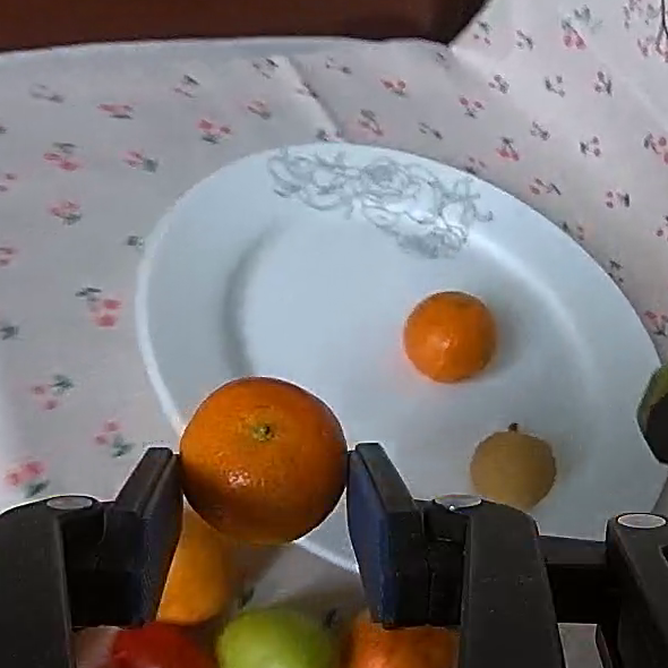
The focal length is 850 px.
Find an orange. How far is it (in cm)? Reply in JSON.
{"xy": [259, 448], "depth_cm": 14.4}
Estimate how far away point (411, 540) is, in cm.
10.2
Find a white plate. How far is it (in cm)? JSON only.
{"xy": [291, 264], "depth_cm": 32.1}
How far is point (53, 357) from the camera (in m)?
0.271
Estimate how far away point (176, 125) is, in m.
0.371
